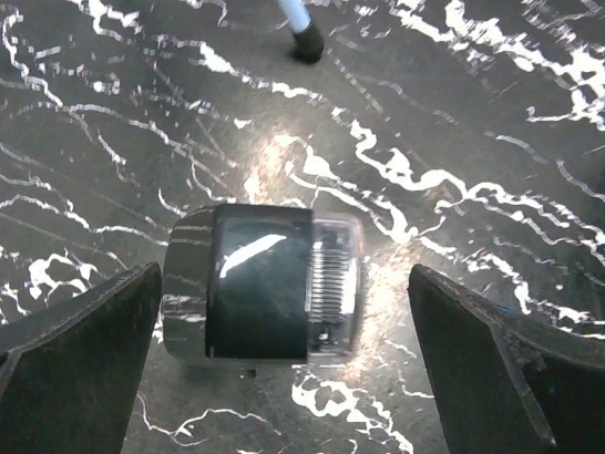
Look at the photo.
What's the spatial distance between the surface at column 152, row 20 and the surface at column 567, row 192? Tell me briefly.
Around 342 millimeters, point to point.

What's the spatial distance between the surface at column 444, row 4 and the surface at column 486, row 435? Tell me briefly.
Around 349 millimeters, point to point.

What's the spatial distance between the surface at column 63, row 182 and the surface at column 1, row 199? Tell me briefly.
Around 42 millimeters, point to point.

What's the range from the camera to the surface at column 444, row 4? Tell me briefly.
Around 350 millimeters.

So how far away from us is the surface at column 63, row 182 in this picture? Tell me briefly.
290 millimeters, roughly.

Please report the distance between the lens and the surface at column 486, row 435. Tell me briefly.
Roughly 93 millimeters from the viewpoint.

